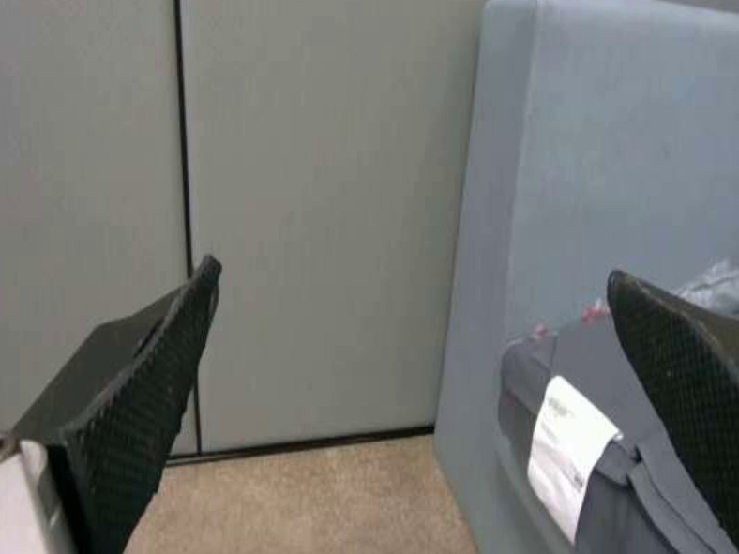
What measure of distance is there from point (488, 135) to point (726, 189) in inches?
12.83

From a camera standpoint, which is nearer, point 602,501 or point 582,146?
point 602,501

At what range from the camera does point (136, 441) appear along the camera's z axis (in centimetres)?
8.5

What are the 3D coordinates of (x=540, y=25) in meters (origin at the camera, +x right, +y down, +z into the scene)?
(0.189, -0.208, 0.500)

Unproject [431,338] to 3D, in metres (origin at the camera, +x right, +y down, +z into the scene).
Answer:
(0.104, 0.078, 0.763)

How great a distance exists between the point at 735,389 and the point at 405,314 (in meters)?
0.663

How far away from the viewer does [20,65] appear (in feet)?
1.746

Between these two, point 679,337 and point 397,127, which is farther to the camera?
point 397,127

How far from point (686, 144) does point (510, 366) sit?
338 mm

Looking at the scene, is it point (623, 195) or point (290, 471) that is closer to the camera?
point (623, 195)

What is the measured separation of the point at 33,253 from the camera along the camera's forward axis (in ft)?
1.915

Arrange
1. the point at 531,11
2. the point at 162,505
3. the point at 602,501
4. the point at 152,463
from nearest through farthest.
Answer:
1. the point at 152,463
2. the point at 602,501
3. the point at 531,11
4. the point at 162,505

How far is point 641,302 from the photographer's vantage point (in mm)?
104

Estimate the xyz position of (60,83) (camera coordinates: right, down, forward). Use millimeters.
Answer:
(-366, -172, 546)

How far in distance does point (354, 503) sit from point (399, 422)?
154 millimetres

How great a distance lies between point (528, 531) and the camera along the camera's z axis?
0.492 metres

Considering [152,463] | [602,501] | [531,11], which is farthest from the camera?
[531,11]

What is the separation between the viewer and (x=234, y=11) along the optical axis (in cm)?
57.3

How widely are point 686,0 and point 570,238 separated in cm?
41.8

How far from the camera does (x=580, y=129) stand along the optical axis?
52.8 centimetres

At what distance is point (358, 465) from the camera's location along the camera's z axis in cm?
74.1

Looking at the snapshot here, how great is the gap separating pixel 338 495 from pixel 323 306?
21.8cm

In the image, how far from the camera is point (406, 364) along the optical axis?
0.764 metres
